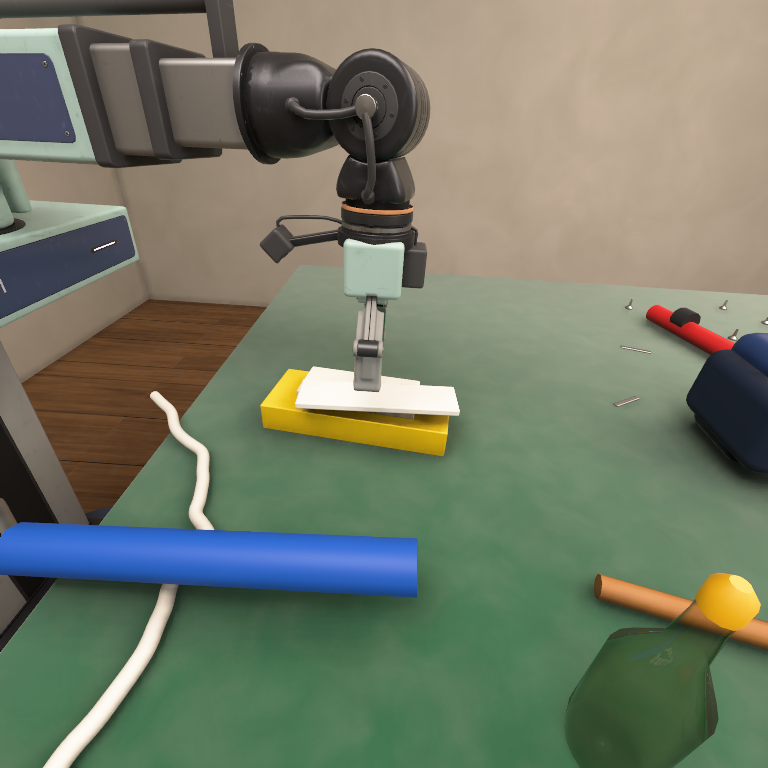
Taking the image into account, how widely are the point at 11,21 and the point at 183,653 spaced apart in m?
2.695

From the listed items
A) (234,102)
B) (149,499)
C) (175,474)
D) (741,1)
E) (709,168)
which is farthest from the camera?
(709,168)

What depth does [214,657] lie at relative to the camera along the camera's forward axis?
0.929 feet

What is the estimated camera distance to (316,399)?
1.474ft

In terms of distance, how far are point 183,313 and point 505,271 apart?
212.9 cm

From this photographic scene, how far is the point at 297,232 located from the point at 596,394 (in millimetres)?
2373

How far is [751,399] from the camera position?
435 millimetres

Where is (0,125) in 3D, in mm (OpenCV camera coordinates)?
(-335, -226, 357)

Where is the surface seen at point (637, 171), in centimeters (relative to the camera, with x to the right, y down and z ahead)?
(144.9, -121.5, 233.9)

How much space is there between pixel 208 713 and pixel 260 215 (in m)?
2.693

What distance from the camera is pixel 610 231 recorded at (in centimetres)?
251.3

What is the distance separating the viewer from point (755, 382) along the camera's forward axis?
1.441 feet

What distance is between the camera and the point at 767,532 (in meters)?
0.403

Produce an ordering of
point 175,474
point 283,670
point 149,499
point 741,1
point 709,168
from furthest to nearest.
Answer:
point 709,168 → point 741,1 → point 175,474 → point 149,499 → point 283,670

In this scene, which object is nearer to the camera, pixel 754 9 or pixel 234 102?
pixel 234 102

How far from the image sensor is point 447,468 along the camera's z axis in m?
0.456

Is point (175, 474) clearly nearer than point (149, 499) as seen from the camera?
No

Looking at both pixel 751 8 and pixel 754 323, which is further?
pixel 751 8

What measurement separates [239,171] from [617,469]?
262.8 cm

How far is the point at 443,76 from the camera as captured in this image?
2.146 m

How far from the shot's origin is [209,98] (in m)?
0.321

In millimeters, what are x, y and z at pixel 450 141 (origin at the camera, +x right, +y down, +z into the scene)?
(374, -1362, 2298)

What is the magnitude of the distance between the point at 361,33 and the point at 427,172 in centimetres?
72.5
